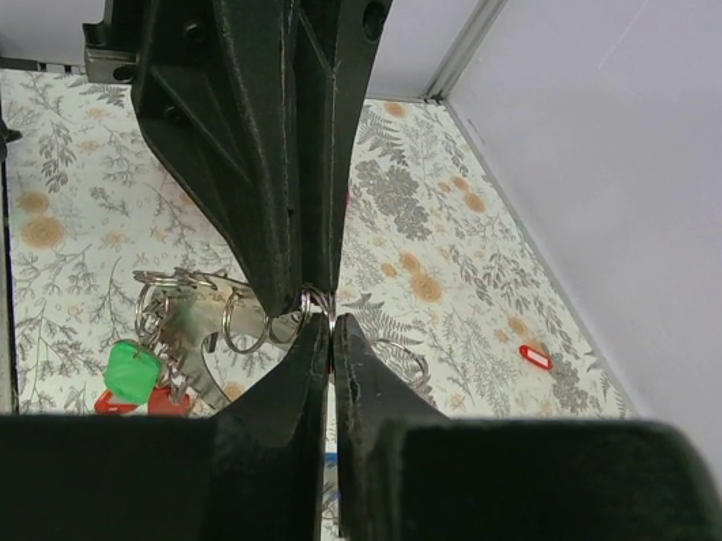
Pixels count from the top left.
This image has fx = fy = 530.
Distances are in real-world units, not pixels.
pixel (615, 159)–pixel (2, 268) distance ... 76.1 cm
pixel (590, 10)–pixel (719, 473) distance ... 63.8 cm
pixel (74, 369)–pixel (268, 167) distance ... 42.2 cm
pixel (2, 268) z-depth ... 48.8 cm
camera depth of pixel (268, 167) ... 13.4 cm
